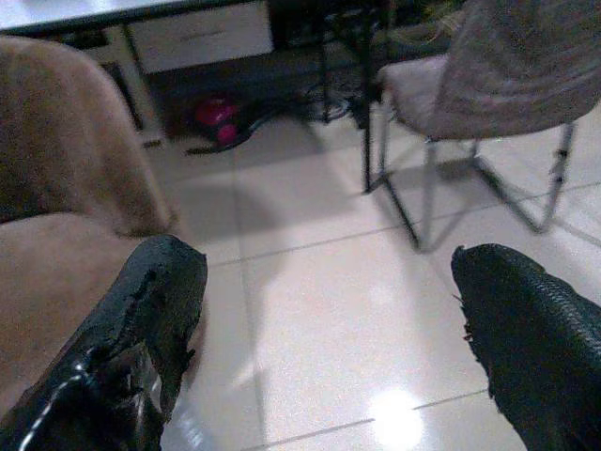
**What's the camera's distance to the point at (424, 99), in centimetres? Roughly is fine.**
96

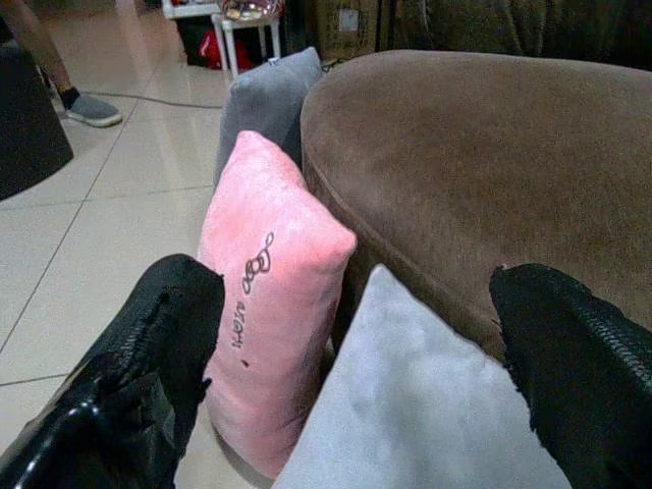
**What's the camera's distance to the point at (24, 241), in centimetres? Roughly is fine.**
95

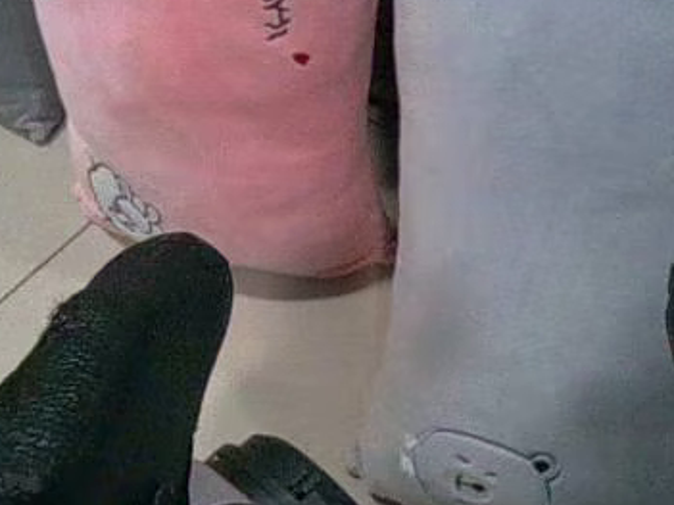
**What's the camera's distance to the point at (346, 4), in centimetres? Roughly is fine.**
42

